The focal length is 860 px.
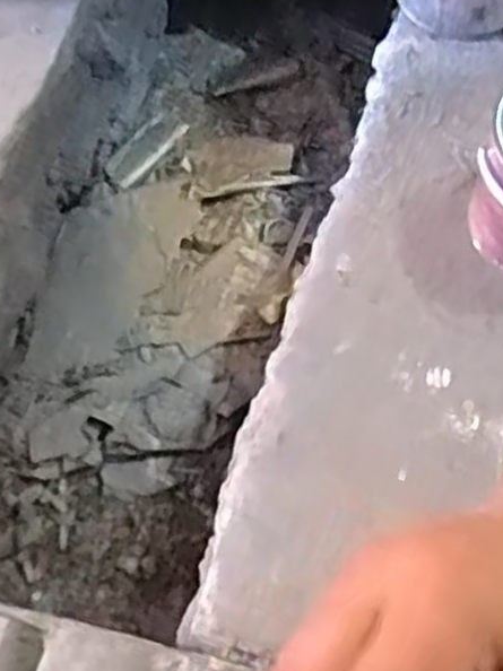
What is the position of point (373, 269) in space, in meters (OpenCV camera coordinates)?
(0.126, -0.068, 0.867)

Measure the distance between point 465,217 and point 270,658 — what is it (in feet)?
1.533

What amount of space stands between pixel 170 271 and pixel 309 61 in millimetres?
410

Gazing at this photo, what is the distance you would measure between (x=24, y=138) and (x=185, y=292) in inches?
10.85

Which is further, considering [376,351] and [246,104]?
[246,104]

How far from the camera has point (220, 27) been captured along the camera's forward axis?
1323mm

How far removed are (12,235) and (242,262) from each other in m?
0.288

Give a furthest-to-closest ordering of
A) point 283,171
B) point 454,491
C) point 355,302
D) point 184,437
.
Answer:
point 283,171
point 184,437
point 355,302
point 454,491

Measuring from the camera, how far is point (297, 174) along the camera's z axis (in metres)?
1.201

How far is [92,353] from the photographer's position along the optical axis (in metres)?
1.146

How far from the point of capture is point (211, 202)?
46.95 inches

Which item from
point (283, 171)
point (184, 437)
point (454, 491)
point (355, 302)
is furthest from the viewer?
point (283, 171)

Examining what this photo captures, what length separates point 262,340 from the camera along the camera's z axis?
3.691 ft

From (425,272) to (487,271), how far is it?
64 millimetres

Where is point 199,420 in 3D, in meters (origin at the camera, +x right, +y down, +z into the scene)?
(-0.060, 0.103, 1.059)

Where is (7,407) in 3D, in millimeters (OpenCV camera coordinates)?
(-302, 89, 1127)

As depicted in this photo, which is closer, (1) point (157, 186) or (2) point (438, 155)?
(2) point (438, 155)

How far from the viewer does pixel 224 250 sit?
116.1 cm

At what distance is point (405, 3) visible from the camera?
1000 mm

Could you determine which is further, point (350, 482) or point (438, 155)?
point (438, 155)

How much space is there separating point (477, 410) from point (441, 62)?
1.403 feet

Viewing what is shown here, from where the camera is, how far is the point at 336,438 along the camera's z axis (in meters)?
0.802

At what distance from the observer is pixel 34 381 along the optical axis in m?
1.141
